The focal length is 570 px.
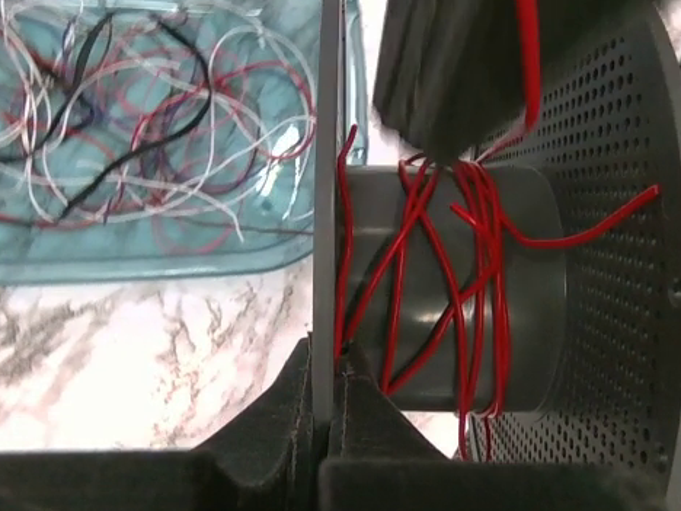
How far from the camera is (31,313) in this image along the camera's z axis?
40.7cm

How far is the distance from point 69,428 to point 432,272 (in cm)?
34.4

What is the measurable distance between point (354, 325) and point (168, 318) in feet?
0.98

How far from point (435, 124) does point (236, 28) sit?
0.42 metres

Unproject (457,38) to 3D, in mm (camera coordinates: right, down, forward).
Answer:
(14, -25, 67)

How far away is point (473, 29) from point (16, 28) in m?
0.47

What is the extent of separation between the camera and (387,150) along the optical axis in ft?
1.48

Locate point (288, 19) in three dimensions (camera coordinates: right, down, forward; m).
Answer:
(-0.041, -0.187, 0.461)

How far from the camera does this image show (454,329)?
15.5 cm

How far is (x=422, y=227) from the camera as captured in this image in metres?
0.16

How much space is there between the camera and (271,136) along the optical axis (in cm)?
44.3

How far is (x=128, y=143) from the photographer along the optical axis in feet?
1.40

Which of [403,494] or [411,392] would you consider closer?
[403,494]

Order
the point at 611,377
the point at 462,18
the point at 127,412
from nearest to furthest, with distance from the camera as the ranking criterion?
1. the point at 462,18
2. the point at 611,377
3. the point at 127,412

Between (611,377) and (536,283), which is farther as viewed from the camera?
(536,283)

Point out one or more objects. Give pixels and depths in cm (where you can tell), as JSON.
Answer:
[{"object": "perforated flange", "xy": [608, 188], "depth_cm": 13.1}, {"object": "grey hub", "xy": [536, 290], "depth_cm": 15.4}, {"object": "cables", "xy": [77, 115]}]

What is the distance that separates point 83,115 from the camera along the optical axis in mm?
428

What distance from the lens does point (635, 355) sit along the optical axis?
0.382ft
